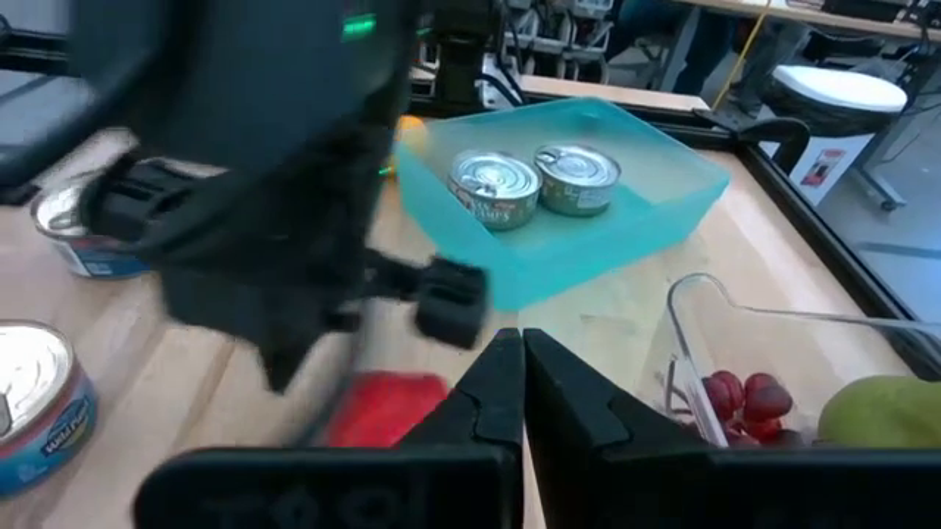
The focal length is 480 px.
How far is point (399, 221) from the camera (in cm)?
42.2
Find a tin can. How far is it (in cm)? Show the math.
Pixel: (47, 394)
Endpoints: (48, 328), (48, 475)
Span in the image = 475 - 328 = 147 px
Real span ~ 7.4 cm
Distance = focal length * real span / span in the image = 480 * 7.4 / 147 = 24.2 cm
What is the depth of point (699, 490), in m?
0.04
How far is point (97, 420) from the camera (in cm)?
25.8
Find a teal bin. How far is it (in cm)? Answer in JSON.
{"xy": [540, 257], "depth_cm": 32.2}
